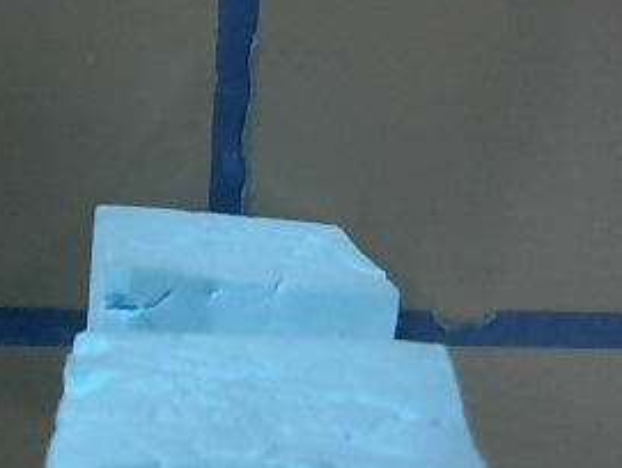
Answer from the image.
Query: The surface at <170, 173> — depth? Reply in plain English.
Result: Estimated at 25.9 cm.
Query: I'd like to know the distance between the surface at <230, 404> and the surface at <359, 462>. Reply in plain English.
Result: Roughly 2.1 cm in a straight line.
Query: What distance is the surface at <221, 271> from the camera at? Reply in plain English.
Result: 21.1 cm from the camera.
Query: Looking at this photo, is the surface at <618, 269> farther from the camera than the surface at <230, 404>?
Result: yes
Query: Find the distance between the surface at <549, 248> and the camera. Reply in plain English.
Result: The depth is 28.1 cm.
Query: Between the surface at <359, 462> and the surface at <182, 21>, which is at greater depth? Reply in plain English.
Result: The surface at <182, 21>, I'd say.
